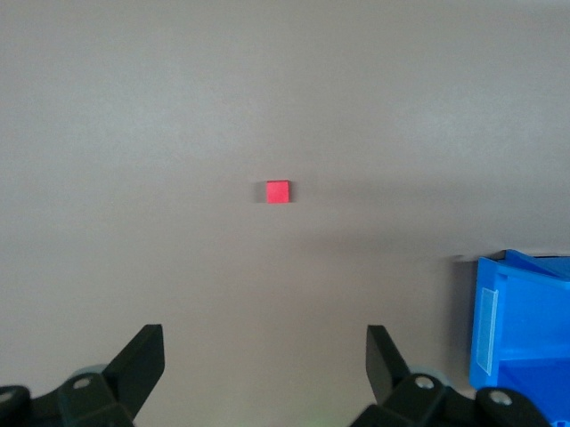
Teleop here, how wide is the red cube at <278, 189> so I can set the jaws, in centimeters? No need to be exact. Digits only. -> 4
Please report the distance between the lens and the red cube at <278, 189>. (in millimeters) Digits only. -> 563
